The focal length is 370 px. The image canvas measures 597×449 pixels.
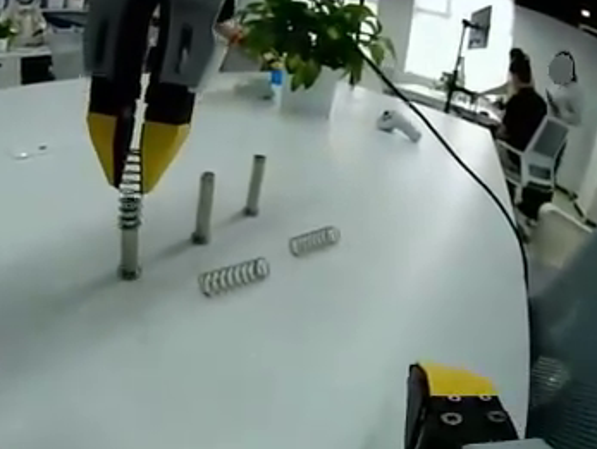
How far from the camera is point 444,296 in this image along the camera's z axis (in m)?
0.294

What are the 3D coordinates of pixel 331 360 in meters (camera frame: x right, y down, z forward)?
(0.023, 0.082, 0.210)

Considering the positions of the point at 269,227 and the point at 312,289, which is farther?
the point at 269,227

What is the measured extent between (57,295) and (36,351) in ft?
0.164

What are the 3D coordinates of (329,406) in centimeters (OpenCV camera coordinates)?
(2.1, 9.8, 17.9)

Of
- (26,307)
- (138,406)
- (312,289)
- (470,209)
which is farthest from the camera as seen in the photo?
(470,209)

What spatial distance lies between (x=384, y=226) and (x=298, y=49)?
21.89 inches

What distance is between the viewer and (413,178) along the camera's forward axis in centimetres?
57.9

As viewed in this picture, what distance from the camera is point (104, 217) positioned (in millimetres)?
285

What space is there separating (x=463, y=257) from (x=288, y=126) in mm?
471

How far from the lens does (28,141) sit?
0.399 m

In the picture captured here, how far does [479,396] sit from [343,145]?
60.9cm

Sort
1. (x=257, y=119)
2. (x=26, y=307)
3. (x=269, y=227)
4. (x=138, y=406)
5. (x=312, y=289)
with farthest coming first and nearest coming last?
1. (x=257, y=119)
2. (x=269, y=227)
3. (x=312, y=289)
4. (x=26, y=307)
5. (x=138, y=406)

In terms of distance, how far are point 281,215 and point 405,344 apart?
0.182 metres

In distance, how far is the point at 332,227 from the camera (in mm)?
333

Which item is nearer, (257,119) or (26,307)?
(26,307)

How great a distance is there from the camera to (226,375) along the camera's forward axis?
0.596ft

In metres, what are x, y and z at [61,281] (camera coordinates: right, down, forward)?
(-0.156, 0.042, 0.204)

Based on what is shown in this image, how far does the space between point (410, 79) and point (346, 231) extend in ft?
18.074

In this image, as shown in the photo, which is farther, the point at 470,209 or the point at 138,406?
the point at 470,209

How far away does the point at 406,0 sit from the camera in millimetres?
4875

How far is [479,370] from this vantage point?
0.222m

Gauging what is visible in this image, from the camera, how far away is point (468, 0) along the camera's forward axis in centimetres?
440.1
